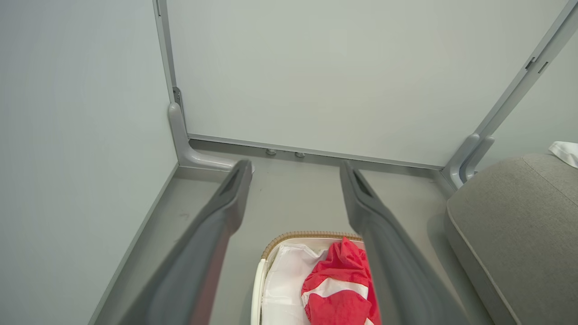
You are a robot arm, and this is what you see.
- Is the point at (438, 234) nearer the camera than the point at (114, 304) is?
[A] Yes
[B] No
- B
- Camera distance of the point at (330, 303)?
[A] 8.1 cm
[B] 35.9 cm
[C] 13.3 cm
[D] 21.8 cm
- B
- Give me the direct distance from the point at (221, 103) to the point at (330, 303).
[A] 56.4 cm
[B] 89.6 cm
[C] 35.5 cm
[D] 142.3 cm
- A
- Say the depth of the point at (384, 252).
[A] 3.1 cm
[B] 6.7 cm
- B
